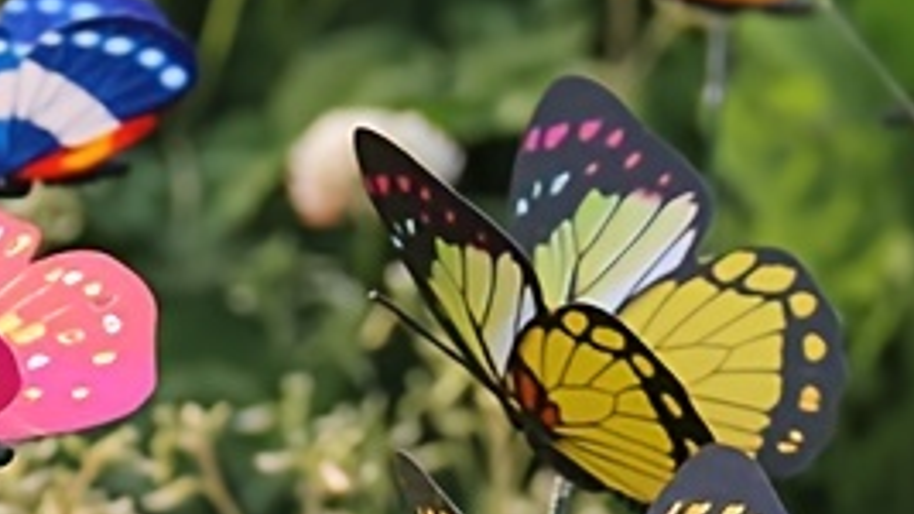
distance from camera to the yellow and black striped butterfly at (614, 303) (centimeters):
68.1
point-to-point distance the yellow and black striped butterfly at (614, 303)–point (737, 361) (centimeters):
2.3
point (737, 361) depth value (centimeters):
66.5
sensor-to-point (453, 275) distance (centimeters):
64.0
